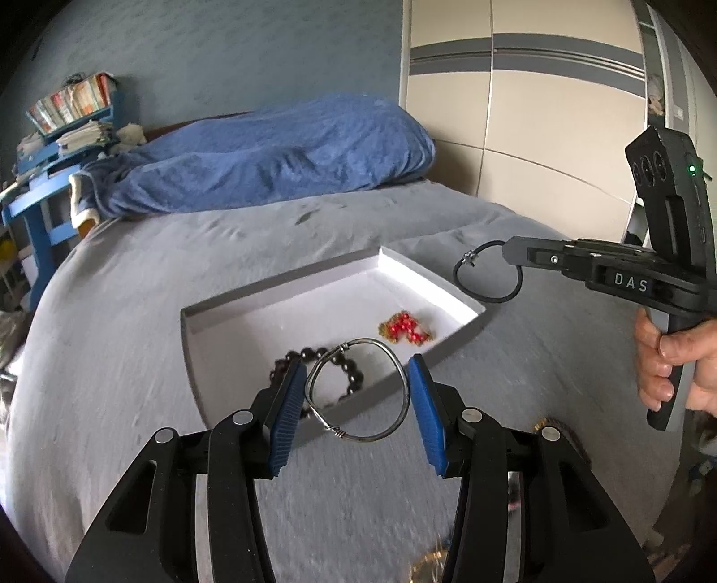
depth to the spot at <412, 275> = 0.378 m
depth to the spot at <241, 306> = 0.313 m
depth to the spot at <133, 222> = 0.650 m
depth to the spot at <363, 411> = 0.220 m
depth to the spot at <234, 296> = 0.304 m
